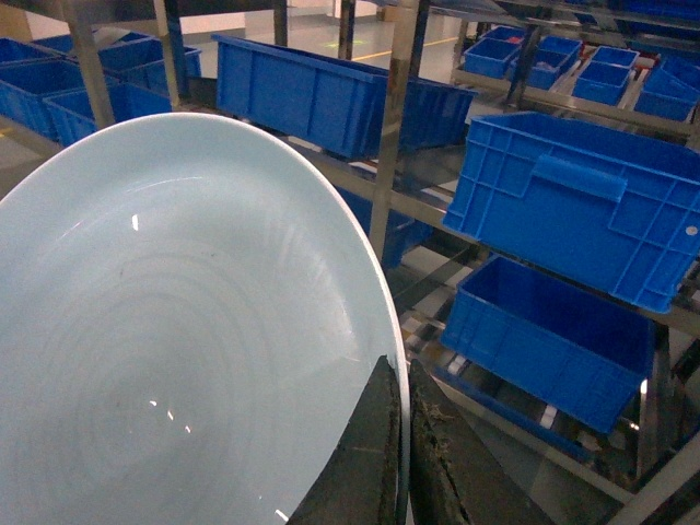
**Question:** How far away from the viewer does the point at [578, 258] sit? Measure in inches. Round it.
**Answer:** It's roughly 23 in from the lens.

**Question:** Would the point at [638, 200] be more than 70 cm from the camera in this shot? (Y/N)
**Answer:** N.

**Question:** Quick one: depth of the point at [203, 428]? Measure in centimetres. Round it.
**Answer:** Looks like 12 cm.

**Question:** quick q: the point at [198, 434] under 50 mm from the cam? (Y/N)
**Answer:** N.

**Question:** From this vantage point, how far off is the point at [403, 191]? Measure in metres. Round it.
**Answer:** 0.84 m, roughly.

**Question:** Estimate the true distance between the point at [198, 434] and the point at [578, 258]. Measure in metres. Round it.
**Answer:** Close to 0.57 m.

